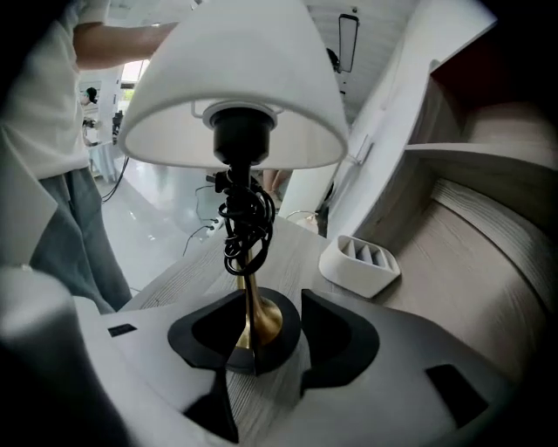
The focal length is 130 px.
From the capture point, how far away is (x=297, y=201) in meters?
1.06

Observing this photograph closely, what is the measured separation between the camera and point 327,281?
0.30 m

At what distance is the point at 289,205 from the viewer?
43.49 inches

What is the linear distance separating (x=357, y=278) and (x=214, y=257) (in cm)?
32.5

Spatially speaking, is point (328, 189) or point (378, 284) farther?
point (328, 189)

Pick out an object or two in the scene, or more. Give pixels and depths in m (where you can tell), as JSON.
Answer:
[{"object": "white slotted organiser", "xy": [363, 261]}, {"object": "lamp", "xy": [237, 139]}, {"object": "brass stem", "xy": [248, 296]}, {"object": "grey wood-grain tabletop", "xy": [196, 276], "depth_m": 0.215}, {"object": "black cord", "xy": [244, 218]}]

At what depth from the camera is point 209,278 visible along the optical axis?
8.71 inches

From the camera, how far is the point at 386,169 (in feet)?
1.69

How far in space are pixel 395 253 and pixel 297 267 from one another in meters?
0.27

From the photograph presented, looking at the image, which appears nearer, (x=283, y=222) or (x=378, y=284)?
(x=378, y=284)

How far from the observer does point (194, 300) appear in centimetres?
17.9

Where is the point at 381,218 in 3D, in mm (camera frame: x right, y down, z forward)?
(256, -8, 280)

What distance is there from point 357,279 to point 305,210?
84.7cm

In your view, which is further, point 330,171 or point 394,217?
point 330,171

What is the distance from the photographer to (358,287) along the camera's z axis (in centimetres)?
27.4

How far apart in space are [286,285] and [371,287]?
0.21m

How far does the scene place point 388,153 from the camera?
21.22 inches

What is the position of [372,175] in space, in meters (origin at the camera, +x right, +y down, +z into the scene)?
(0.568, -0.283, 0.673)
